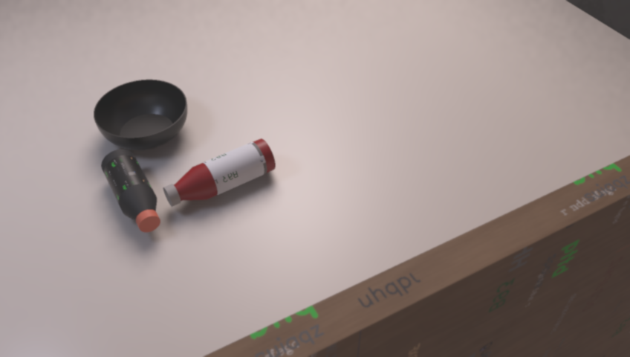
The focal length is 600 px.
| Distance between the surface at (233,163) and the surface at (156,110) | 23.1 cm |
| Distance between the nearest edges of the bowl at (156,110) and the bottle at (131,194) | 1.6 cm |
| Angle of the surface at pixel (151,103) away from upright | 43° |
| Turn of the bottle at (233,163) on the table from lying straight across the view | 33° |
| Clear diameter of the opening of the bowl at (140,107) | 14.1 cm |
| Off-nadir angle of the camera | 44° |
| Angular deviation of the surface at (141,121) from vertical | 90° |
